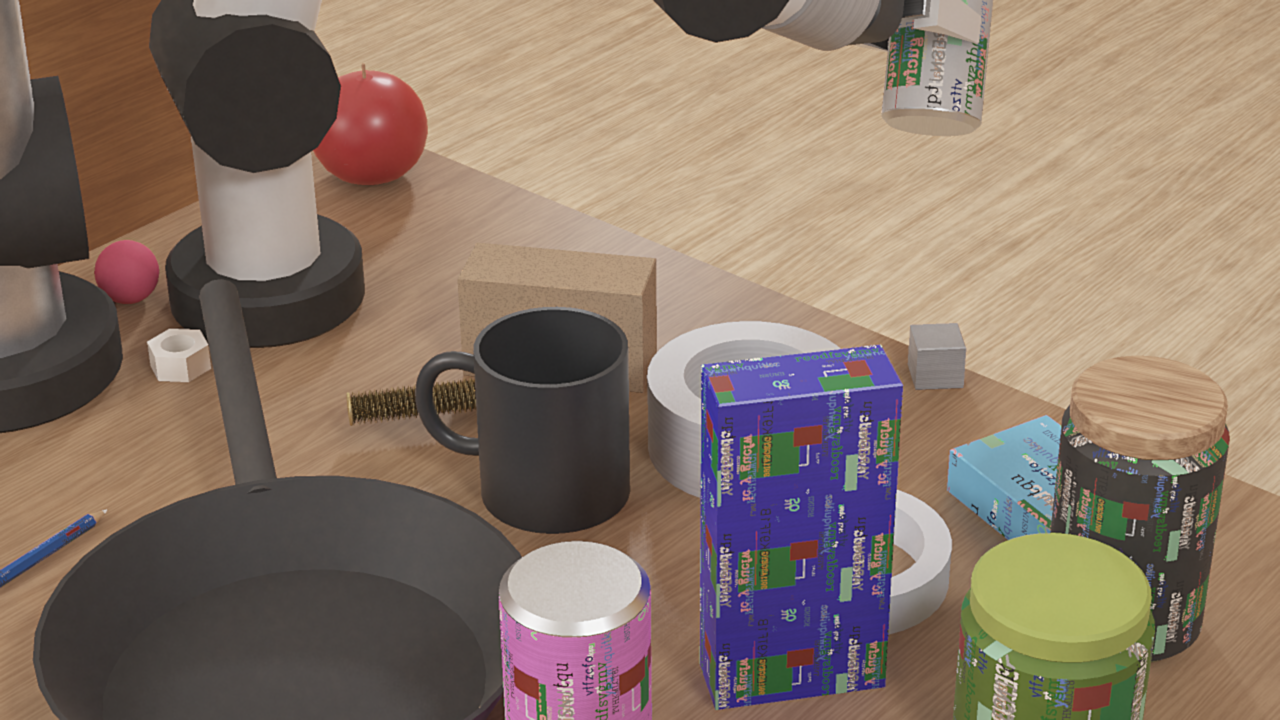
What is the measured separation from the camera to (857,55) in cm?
352.7

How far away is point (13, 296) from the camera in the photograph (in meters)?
1.33

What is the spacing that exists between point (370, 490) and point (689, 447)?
176mm

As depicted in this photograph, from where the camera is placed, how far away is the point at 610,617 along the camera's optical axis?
0.99 metres

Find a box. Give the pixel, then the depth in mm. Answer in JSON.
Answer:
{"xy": [797, 524], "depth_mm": 1078}

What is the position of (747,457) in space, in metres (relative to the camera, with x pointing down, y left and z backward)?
(0.044, -0.048, -1.053)

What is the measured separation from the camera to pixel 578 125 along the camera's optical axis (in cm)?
333.3

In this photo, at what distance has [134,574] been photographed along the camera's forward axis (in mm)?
1182

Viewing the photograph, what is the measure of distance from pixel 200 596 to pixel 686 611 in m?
0.25

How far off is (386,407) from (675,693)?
276 mm

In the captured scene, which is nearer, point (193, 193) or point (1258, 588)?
point (1258, 588)

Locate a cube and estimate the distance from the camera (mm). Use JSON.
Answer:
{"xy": [936, 356], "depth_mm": 1358}

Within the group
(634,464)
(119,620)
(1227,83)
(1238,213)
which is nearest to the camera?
(119,620)

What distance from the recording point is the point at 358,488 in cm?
121.7

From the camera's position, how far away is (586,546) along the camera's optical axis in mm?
1037

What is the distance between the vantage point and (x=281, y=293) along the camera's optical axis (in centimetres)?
140.4

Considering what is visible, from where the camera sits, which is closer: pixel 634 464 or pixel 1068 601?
pixel 1068 601

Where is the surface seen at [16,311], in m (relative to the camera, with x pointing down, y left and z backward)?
(-0.028, 0.356, -1.335)

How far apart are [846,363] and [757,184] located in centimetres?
212.4
